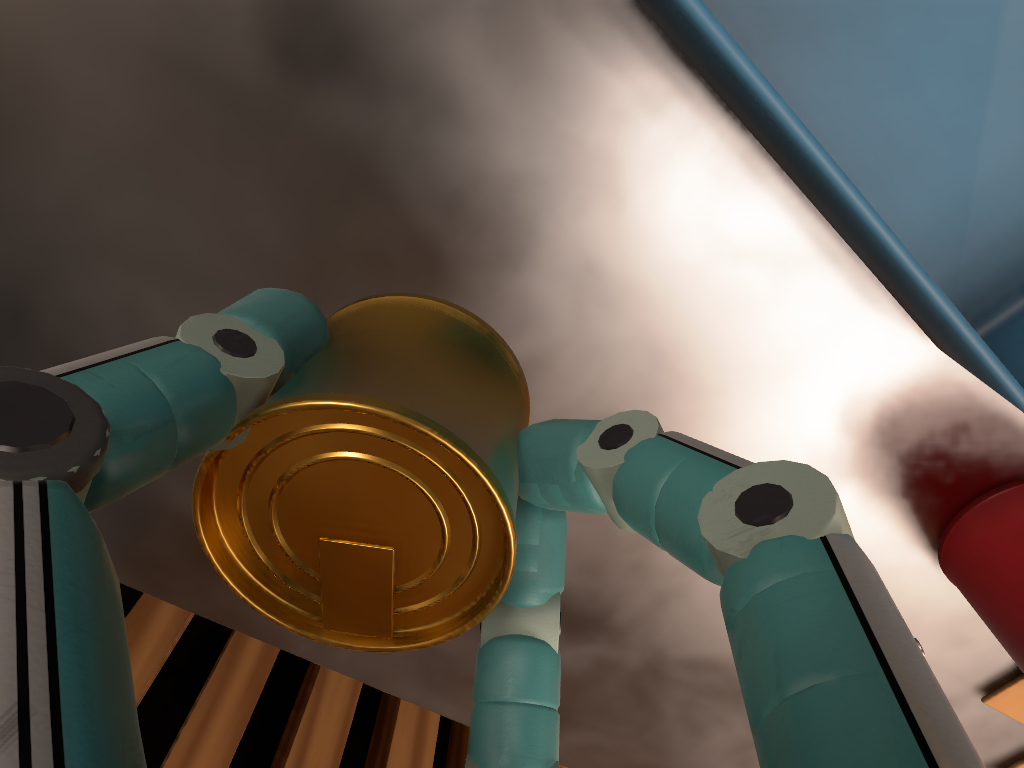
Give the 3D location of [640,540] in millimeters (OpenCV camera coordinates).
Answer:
(58, 71, 276)

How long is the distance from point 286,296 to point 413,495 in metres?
0.044

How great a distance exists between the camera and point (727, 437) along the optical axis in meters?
0.248

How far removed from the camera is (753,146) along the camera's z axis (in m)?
0.196

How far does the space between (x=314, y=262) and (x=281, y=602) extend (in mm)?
134

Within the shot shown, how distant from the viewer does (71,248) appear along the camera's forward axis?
0.727 ft

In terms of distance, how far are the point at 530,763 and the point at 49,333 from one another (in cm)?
24.1

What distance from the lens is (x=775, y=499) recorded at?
0.078 metres

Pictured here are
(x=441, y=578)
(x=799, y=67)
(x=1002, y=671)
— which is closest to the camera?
(x=441, y=578)

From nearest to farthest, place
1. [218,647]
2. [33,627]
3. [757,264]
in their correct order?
[33,627] → [757,264] → [218,647]

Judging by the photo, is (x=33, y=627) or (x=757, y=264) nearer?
(x=33, y=627)

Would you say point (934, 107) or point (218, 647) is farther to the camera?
point (218, 647)

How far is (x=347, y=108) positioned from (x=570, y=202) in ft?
0.255

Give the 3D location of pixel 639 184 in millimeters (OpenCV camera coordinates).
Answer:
(42, -66, 203)

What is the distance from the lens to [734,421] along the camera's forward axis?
0.245m

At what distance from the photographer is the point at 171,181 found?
8.21 inches

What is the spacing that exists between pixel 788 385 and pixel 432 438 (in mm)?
184

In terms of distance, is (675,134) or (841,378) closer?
(675,134)

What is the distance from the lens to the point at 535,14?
0.181 m

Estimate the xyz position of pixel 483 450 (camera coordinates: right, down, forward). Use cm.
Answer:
(-0.5, 1.1, 10.4)

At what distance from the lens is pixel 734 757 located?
0.351 meters

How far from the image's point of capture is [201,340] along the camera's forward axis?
3.66 inches

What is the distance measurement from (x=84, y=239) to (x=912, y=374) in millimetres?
309
